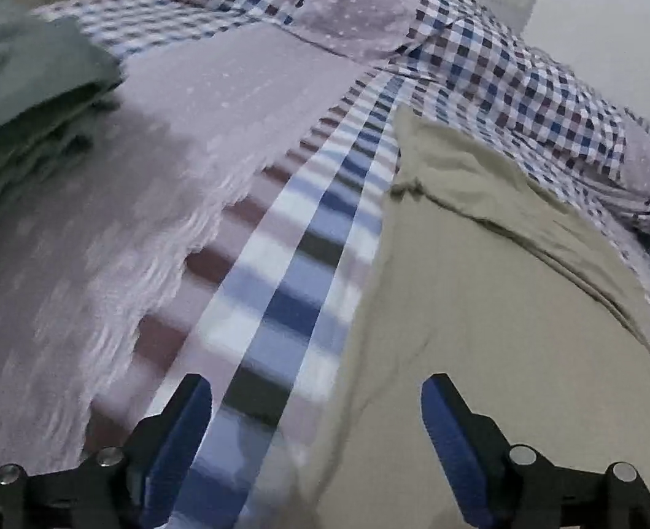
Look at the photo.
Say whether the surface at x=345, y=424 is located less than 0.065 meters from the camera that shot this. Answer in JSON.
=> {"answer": false}
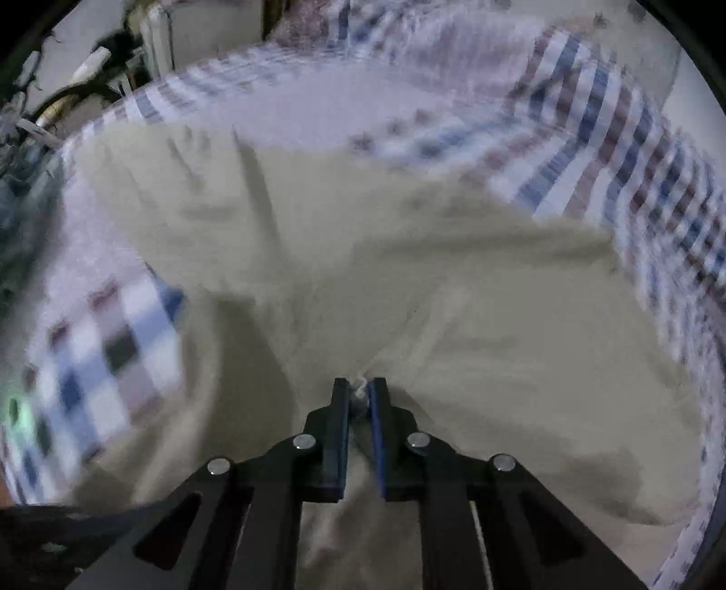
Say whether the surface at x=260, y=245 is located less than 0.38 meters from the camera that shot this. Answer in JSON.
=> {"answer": true}
